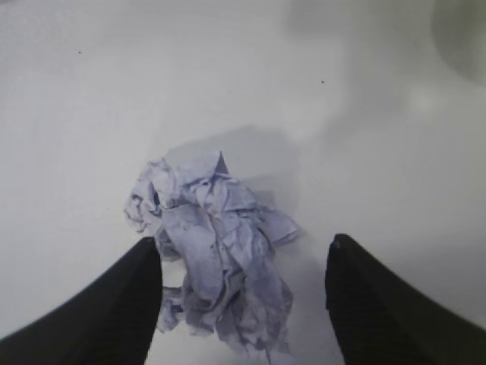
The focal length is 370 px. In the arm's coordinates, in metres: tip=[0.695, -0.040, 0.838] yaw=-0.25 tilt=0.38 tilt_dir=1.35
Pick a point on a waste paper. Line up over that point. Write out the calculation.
Waste paper: at (214, 255)
Where the gripper would land: (240, 246)
Error right in the picture ≈ -0.009 m
Error up in the picture ≈ -0.002 m
Picture right, in the arm's axes = (cos(yaw), sin(yaw)) = (cos(-0.25), sin(-0.25)) = (0.969, -0.247)
Picture up, in the arm's axes = (-sin(yaw), cos(yaw)) = (0.247, 0.969)
Move = error right * picture right + error up * picture up = -0.009 * (0.969, -0.247) + (-0.002) * (0.247, 0.969) = (-0.009, 0.000) m
Target = tip + move = (0.695, -0.040) + (-0.009, 0.000) = (0.686, -0.040) m
Distance to move = sqrt((-0.009)^2 + 0.000^2) = 0.009 m
Lined up to begin with (within 0.02 m)? 0.009 < 0.02, so yes
